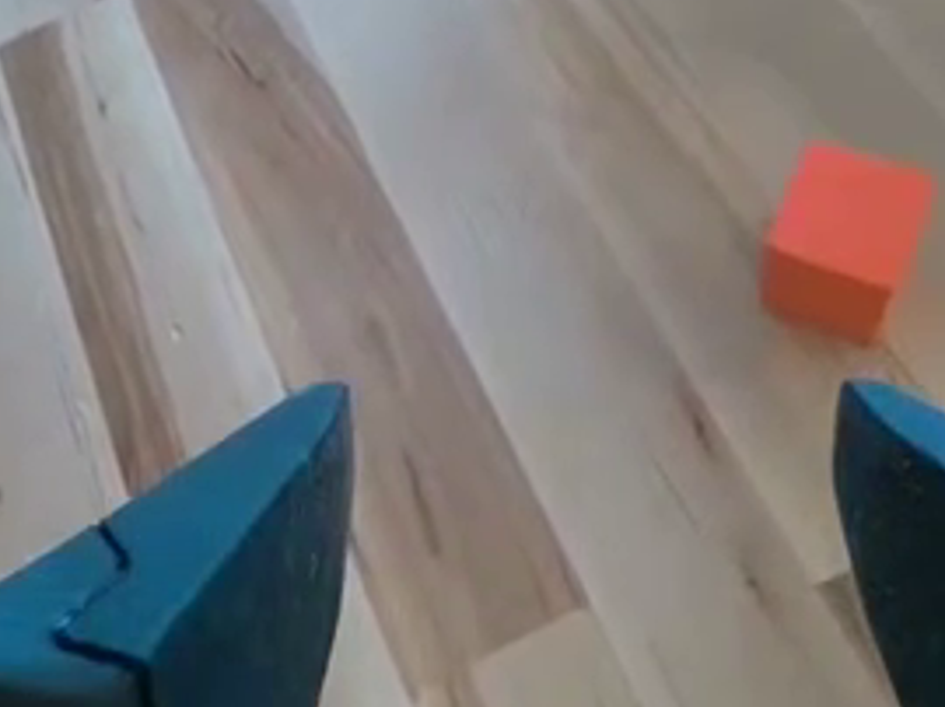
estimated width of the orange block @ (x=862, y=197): 3 cm
